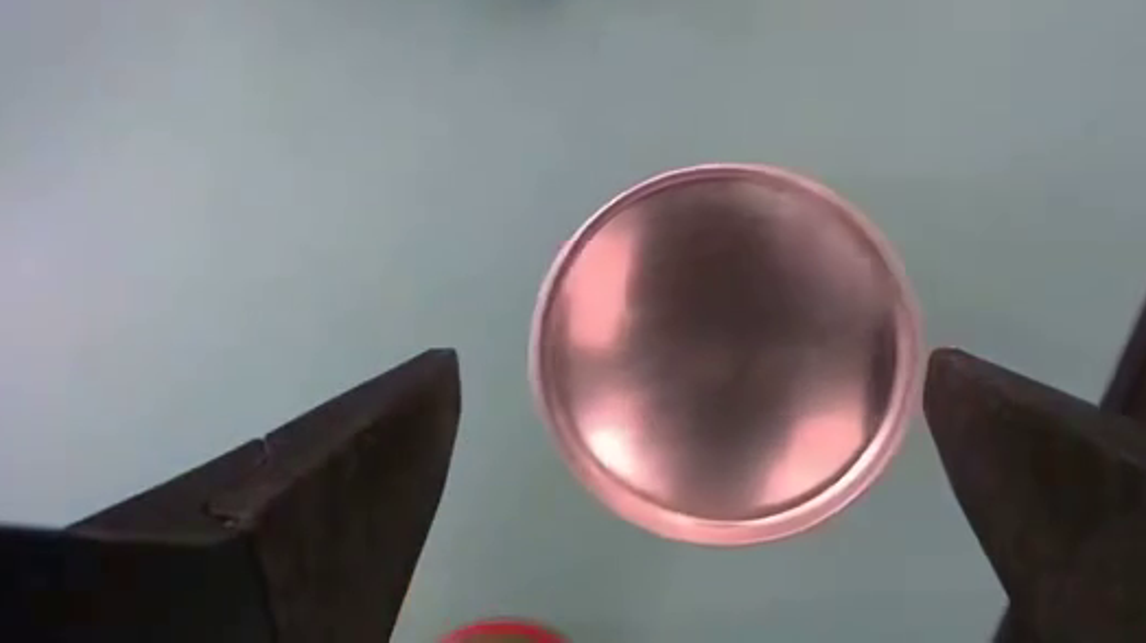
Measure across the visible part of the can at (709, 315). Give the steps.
Actual size ≈ 6.9 cm
Edge pixels: (643, 181), (814, 524)
Size in pixels = √((814 − 643)² + (524 − 181)²) = 383 px
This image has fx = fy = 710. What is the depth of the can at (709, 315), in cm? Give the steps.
Distance from the camera = focal length × actual size ÷ size in pixels = 710 × 6.9 ÷ 383 = 12.8 cm
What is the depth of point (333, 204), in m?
0.223
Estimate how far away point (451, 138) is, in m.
0.219
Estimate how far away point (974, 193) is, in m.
0.212
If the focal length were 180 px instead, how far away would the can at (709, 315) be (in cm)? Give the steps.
Distance from the camera = focal length × actual size ÷ size in pixels = 180 × 6.9 ÷ 383 = 3.2 cm
